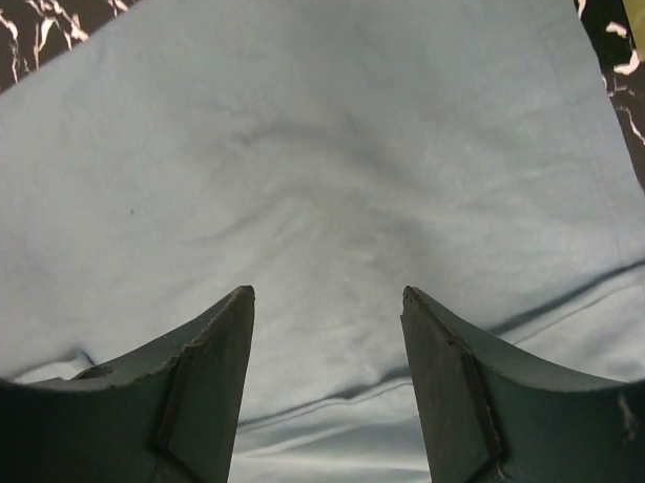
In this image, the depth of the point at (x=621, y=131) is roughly 237 mm.
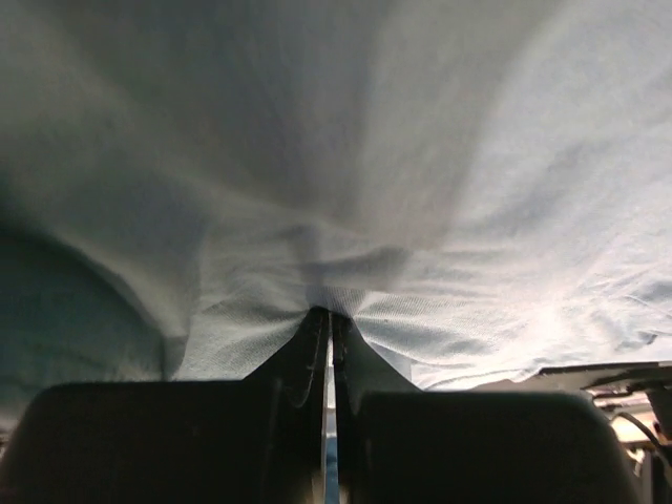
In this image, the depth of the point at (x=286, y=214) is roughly 96 mm.
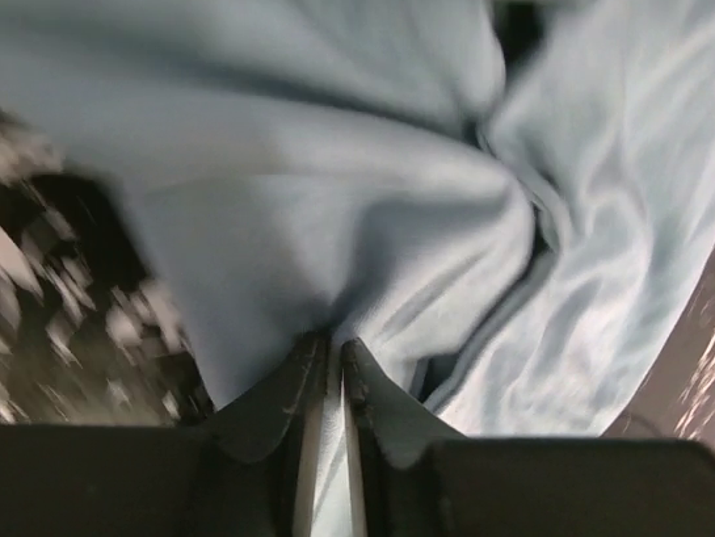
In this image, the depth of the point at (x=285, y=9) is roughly 95 mm.
